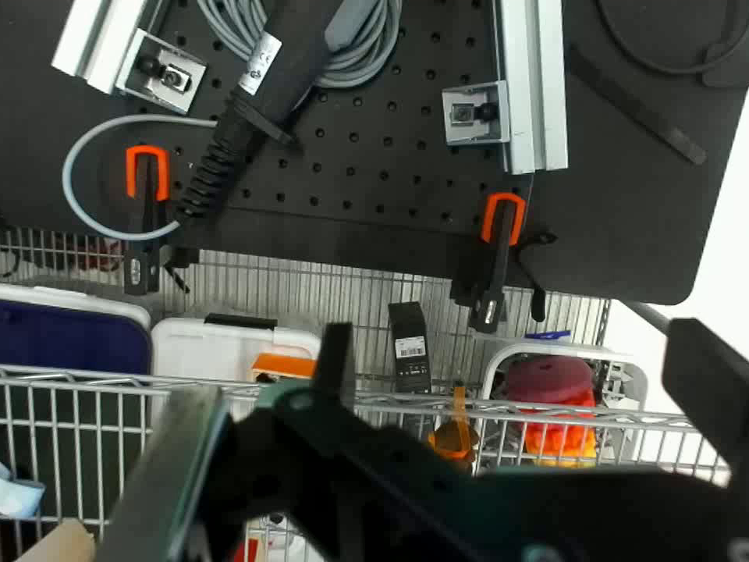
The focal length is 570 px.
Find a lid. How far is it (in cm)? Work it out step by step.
Position in the image: (549, 379)
Edge pixels: (505, 379), (591, 379)
Size in pixels = 591 - 505 = 86 px
Physical size ≈ 15.1 cm
Distance = focal length * physical size / size in pixels = 570 * 15.1 / 86 = 100.1 cm
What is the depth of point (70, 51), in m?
0.384
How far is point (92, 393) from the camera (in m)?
0.536
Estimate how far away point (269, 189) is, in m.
0.441
